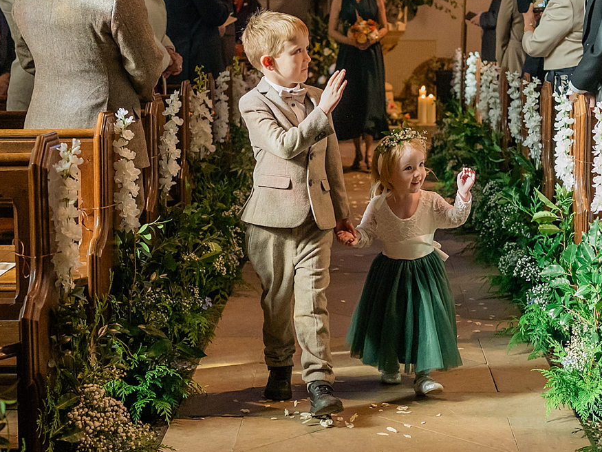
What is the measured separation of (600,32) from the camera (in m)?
4.89

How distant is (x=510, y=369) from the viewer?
15.5ft

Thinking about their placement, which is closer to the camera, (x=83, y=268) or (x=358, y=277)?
(x=83, y=268)

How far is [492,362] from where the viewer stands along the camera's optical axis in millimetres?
4851

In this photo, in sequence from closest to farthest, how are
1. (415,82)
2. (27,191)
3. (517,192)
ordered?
(27,191) < (517,192) < (415,82)

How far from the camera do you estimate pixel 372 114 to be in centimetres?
960

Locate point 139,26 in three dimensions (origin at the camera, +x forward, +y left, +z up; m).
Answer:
(4.19, 0.58, 0.72)

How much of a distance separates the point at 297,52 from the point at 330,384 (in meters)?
1.19

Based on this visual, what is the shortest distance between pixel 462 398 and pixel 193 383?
1.02 metres

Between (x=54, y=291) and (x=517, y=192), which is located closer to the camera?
(x=54, y=291)

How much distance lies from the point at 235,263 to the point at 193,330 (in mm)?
1522

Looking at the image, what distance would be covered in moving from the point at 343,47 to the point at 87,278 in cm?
612

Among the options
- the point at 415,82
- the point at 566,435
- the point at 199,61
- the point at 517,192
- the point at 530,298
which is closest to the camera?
the point at 566,435

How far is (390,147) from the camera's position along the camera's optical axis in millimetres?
4366

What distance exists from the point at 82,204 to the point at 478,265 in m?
3.23

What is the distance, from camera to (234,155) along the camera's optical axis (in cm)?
848

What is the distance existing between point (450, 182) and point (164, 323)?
4.77m

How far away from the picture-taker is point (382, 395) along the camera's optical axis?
446cm

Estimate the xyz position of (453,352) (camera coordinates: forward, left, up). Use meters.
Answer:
(4.36, -0.57, -0.47)

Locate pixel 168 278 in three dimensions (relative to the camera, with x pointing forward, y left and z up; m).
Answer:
(4.67, 0.53, -0.20)

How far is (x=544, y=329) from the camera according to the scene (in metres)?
4.75

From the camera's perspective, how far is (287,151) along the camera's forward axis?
4018mm

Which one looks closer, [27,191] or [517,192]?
[27,191]
